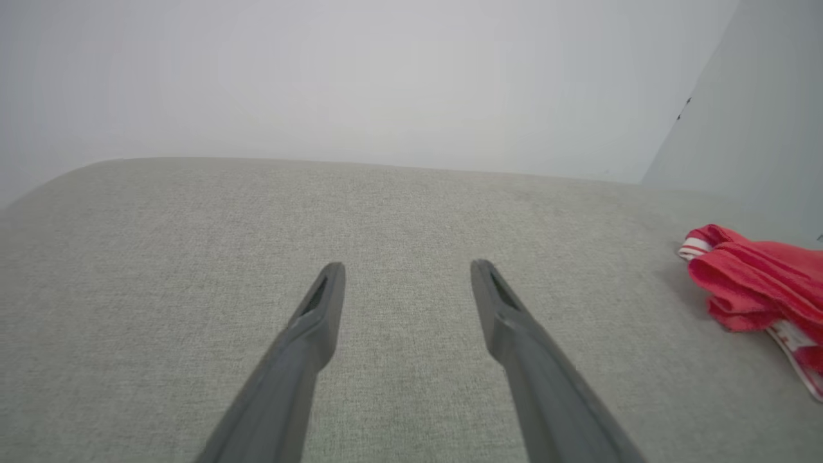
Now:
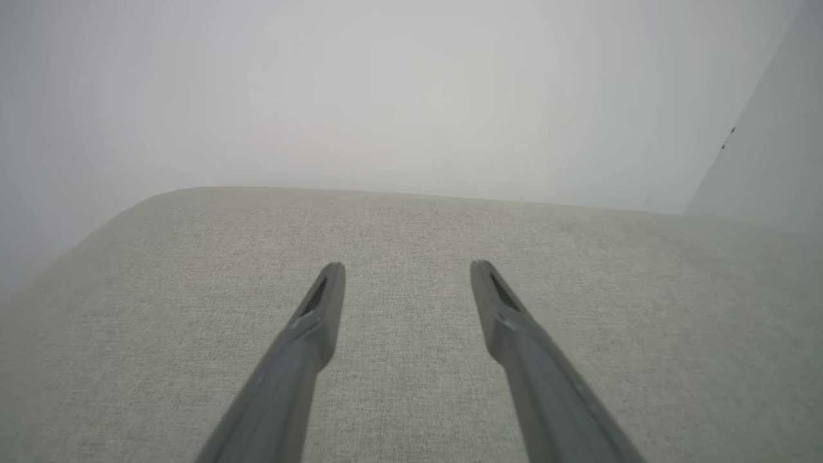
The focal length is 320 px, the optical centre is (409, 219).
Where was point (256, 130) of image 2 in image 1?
[191, 94]
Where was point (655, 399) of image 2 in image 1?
[606, 368]
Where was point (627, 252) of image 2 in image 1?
[584, 219]
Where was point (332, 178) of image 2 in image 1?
[282, 148]
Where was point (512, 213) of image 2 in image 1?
[470, 182]
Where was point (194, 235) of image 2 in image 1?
[111, 211]
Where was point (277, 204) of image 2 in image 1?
[212, 175]
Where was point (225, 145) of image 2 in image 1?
[157, 111]
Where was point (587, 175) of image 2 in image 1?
[548, 145]
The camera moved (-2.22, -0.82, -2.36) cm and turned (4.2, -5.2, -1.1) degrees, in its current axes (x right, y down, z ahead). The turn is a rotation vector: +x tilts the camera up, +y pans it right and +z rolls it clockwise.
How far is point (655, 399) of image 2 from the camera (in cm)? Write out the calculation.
Match in image 1: (606, 368)
Lens distortion: too large to triangulate
Estimated depth: about 20.4 cm
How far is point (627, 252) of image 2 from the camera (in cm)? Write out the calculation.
Match in image 1: (584, 219)
Lens distortion: small
Without the rotation = (584, 219) rotated by (-4.2, 5.2, 1.1) degrees = (624, 247)
Parallax in y = 247 - 252 = -5 px, too small to triangulate
Estimated depth: about 34.9 cm
